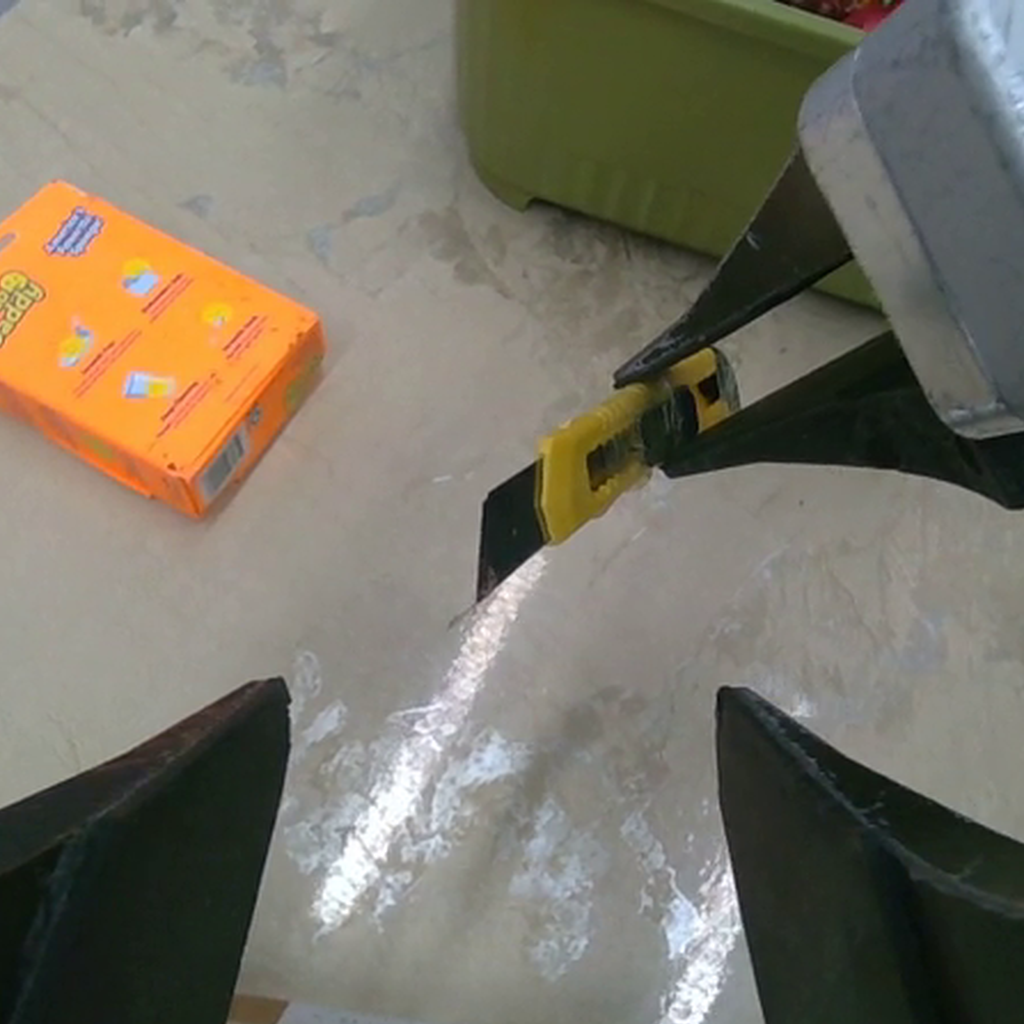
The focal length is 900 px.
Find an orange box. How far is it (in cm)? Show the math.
Location: (150, 356)
Endpoints: (53, 438), (171, 239)
Apparent span = √((171 - 53)² + (438 - 239)²) = 231 px
Physical span ≈ 10.8 cm
Distance from the camera = focal length · physical span / apparent span = 900 · 10.8 / 231 = 42.1 cm
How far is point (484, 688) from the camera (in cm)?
39.6
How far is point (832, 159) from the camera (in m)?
0.085
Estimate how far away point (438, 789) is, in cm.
37.5
